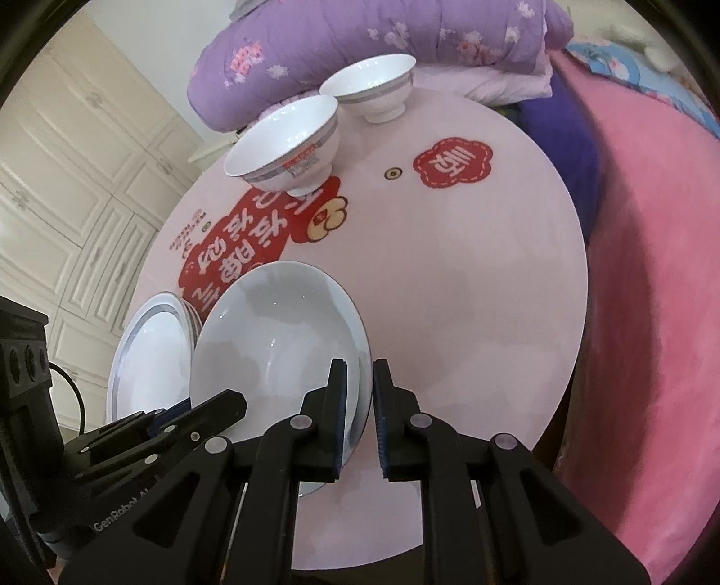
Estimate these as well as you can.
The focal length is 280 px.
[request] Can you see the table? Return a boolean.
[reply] True
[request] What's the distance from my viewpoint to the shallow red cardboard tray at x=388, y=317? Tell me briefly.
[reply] I can't see the shallow red cardboard tray here.
